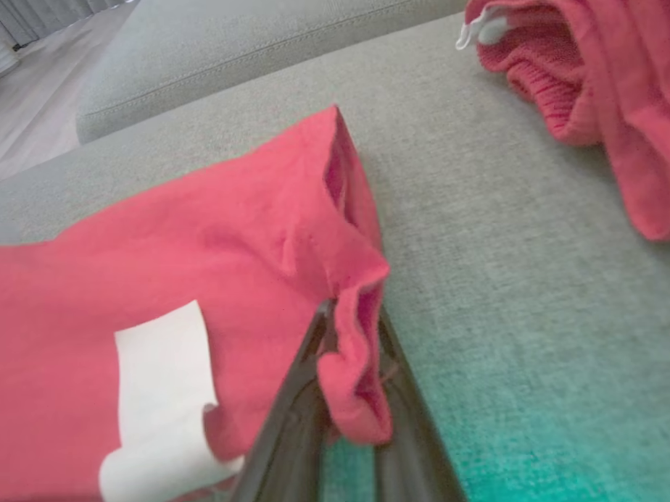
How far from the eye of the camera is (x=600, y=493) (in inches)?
2.61

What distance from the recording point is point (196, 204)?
0.137 m

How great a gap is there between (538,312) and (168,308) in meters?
0.108

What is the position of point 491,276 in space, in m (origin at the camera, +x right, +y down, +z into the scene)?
(0.046, 0.007, 0.103)

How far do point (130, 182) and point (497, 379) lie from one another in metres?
0.199

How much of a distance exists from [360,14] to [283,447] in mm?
463

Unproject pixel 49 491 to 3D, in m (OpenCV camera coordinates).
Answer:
(-0.073, 0.061, 0.085)

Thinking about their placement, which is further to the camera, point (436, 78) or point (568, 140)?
point (436, 78)

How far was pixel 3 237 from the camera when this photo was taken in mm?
199

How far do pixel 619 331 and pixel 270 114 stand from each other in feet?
0.609

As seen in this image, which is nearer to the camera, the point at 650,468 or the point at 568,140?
the point at 650,468

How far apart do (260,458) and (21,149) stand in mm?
1915

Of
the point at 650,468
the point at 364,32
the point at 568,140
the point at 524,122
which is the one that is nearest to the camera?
the point at 650,468

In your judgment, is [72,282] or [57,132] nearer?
[72,282]

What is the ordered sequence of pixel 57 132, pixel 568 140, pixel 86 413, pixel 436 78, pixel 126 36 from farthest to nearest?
pixel 57 132, pixel 126 36, pixel 436 78, pixel 568 140, pixel 86 413

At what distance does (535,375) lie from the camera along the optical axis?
0.083 meters

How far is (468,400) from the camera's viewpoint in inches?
3.29

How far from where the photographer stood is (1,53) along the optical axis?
250.9 cm

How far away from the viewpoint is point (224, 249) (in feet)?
0.404

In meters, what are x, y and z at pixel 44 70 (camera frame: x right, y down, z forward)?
(-1.765, -1.098, 2.241)

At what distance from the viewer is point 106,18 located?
2.715m

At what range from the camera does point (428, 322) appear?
98 millimetres
